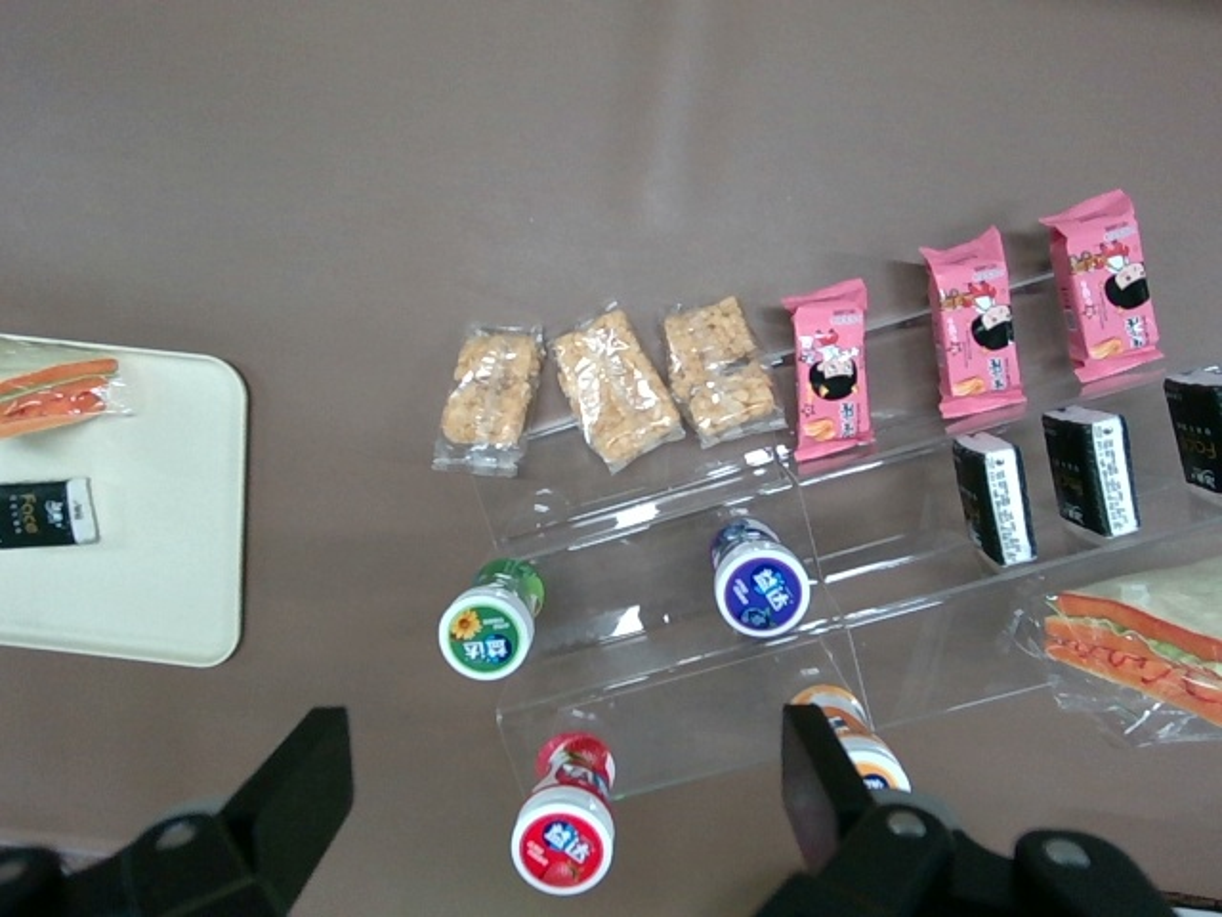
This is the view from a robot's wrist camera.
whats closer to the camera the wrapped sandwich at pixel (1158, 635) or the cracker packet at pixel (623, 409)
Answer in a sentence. In the comparison between the wrapped sandwich at pixel (1158, 635) and the cracker packet at pixel (623, 409), the closer to the camera is the wrapped sandwich.
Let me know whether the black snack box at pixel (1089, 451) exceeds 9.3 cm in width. no
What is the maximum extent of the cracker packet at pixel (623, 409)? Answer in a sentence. Lengthwise, the cracker packet at pixel (623, 409) comes in at around 10.8 cm.
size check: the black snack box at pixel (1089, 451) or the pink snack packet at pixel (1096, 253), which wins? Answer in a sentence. Between the black snack box at pixel (1089, 451) and the pink snack packet at pixel (1096, 253), the one that would be longer end to end is the pink snack packet.
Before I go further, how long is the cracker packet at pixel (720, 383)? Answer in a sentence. Along its longest axis, the cracker packet at pixel (720, 383) measures 10.3 cm.
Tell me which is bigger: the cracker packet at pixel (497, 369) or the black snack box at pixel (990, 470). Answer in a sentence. Measured along its longest side, the larger of the cracker packet at pixel (497, 369) and the black snack box at pixel (990, 470) is the cracker packet.
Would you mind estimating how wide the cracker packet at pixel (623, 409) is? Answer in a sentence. From the image, the width of the cracker packet at pixel (623, 409) is estimated at 6.8 cm.
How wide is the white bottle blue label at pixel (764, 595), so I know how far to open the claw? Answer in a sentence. To fit around the white bottle blue label at pixel (764, 595), the fingers should spread 4.7 cm.
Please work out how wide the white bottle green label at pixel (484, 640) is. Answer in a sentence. A grasp on the white bottle green label at pixel (484, 640) requires a jaw opening of about 4.3 cm.
